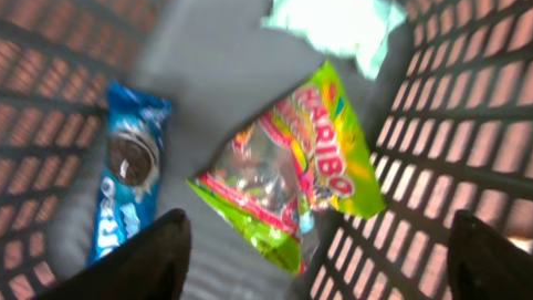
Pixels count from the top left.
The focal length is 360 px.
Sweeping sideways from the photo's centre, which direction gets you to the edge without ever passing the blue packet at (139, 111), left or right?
right
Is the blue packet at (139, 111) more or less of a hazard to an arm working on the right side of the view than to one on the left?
less
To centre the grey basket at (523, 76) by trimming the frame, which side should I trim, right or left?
left
